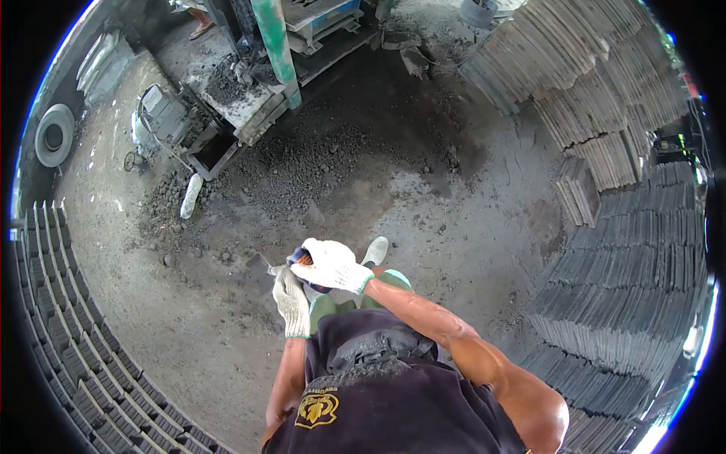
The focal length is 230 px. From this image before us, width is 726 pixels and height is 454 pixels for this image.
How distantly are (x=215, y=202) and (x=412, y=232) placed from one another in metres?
1.162

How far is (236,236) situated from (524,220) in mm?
1827

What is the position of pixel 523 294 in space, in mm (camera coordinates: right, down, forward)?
(1117, 454, 1352)

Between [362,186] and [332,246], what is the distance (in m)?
0.892

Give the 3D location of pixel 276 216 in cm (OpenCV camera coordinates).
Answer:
(-50.8, -7.9, 122.0)

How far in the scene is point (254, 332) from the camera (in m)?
1.211

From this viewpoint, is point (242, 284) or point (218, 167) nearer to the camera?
point (218, 167)

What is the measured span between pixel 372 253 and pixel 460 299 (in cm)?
63.9

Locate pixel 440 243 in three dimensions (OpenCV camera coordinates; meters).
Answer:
(0.435, 0.078, 1.343)

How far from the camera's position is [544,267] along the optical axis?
1337 mm

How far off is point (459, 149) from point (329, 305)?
1.235 meters

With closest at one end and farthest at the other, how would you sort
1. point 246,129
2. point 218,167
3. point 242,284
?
1. point 246,129
2. point 218,167
3. point 242,284

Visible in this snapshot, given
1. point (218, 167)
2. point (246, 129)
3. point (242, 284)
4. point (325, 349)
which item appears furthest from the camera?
point (242, 284)

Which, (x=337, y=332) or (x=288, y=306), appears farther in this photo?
(x=337, y=332)

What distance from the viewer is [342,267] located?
41.2cm

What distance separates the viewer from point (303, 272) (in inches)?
16.98

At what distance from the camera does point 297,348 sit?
39.8cm

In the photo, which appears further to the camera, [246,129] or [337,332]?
[246,129]

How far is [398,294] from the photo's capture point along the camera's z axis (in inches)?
15.69

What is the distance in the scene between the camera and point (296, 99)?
102.6 centimetres

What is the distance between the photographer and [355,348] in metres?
0.403

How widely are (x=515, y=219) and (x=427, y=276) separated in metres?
0.721

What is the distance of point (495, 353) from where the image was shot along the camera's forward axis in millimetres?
254
